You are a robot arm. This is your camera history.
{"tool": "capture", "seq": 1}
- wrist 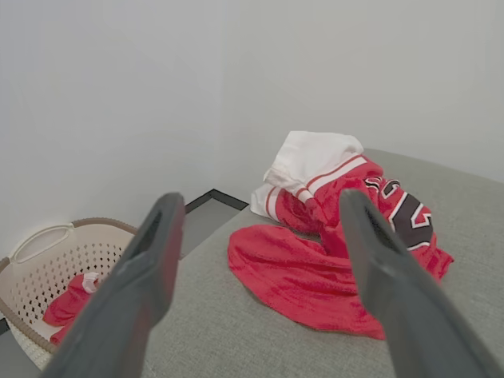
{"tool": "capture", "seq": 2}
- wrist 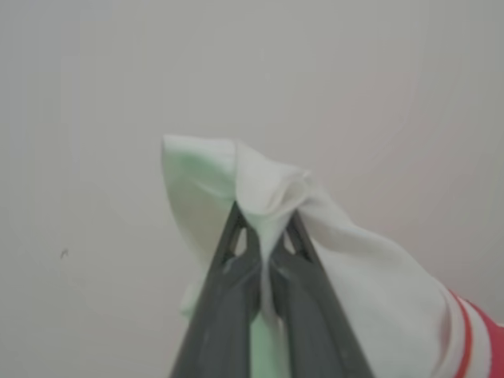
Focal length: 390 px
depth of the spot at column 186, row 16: 34.5cm
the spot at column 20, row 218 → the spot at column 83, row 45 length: 15.2cm
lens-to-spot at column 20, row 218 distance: 31.5cm
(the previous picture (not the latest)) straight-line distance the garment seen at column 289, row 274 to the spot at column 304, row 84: 56.1cm
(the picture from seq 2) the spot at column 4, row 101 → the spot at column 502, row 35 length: 48.6cm
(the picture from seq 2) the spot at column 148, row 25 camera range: 34.1cm
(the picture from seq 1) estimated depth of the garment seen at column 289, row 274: 32.1cm
